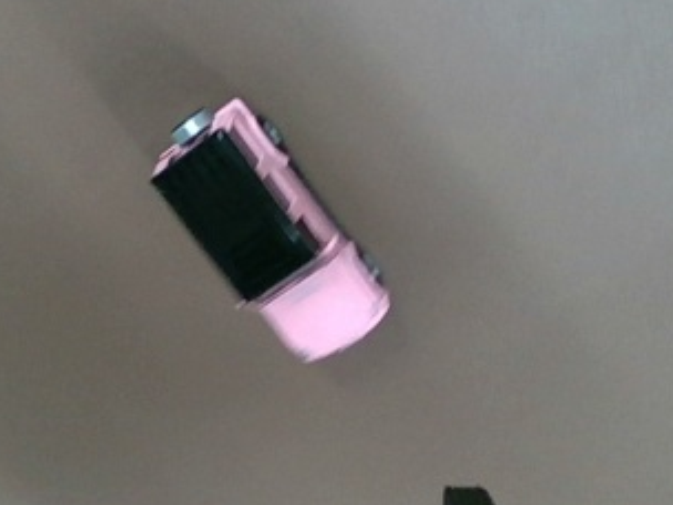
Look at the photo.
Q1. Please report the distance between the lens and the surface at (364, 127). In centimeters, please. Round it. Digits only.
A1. 41

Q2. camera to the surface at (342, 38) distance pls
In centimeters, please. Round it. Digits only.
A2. 39

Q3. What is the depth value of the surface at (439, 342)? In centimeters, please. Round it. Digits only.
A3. 44

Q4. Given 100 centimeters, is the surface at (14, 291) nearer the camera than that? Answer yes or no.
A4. Yes

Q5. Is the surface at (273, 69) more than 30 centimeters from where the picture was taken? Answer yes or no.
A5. Yes

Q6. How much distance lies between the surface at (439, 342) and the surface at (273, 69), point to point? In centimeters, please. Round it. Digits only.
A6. 16

